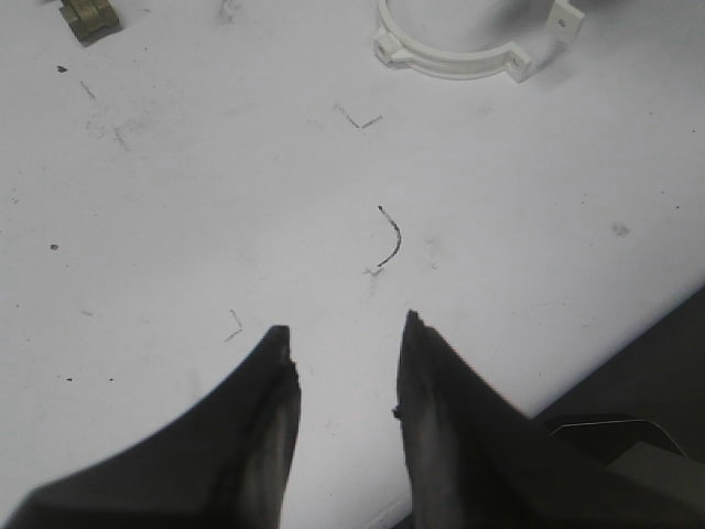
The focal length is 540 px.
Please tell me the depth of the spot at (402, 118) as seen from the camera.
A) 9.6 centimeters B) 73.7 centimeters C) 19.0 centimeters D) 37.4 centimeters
D)
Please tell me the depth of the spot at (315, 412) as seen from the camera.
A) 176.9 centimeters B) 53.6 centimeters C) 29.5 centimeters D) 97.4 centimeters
C)
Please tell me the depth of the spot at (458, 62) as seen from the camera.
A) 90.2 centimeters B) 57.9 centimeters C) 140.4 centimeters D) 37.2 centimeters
D)
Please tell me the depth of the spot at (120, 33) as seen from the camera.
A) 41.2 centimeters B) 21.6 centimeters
A)
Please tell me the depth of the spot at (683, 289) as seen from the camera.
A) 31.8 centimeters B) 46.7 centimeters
A)
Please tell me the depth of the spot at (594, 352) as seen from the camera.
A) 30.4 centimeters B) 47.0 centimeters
A)
